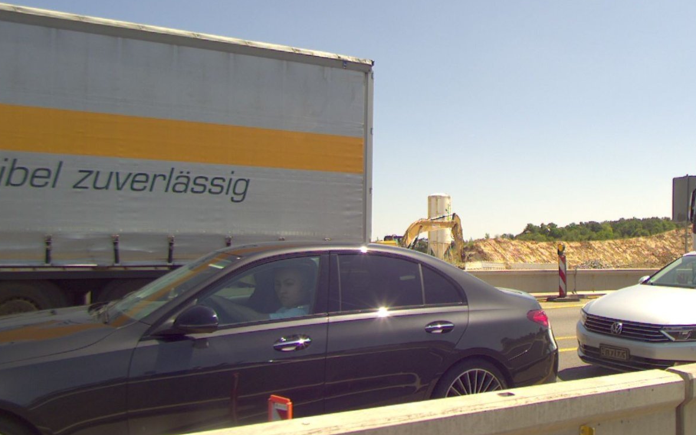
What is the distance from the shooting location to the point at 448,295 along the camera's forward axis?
4.14 metres

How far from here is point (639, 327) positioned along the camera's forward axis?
17.9ft

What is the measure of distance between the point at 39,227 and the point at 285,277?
456cm

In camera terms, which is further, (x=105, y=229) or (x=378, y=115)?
(x=378, y=115)

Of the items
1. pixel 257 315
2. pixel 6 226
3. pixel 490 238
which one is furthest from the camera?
pixel 490 238

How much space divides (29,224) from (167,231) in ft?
4.88

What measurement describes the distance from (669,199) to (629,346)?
17327mm

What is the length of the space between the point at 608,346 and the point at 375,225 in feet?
13.0

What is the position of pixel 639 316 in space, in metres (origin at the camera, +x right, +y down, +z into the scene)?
(2.88, 0.94, 5.42)

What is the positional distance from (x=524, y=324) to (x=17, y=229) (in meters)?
5.91

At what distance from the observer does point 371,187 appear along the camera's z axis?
864 cm

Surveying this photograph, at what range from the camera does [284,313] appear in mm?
3842

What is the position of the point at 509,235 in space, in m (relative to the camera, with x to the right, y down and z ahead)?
(21.46, 2.30, 75.01)

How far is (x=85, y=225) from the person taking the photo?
24.4 feet

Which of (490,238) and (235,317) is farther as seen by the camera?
(490,238)

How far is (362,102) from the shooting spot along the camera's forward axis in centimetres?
862

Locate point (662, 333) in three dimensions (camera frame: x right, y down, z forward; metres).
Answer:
(2.98, 1.06, 5.18)

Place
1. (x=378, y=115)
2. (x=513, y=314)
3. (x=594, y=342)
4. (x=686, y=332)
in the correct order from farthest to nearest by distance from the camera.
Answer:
(x=378, y=115), (x=594, y=342), (x=686, y=332), (x=513, y=314)

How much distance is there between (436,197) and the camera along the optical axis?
62.2m

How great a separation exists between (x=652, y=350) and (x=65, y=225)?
6.66 meters

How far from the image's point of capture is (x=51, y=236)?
294 inches

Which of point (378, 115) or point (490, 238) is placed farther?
point (490, 238)

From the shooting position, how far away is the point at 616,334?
18.2 feet
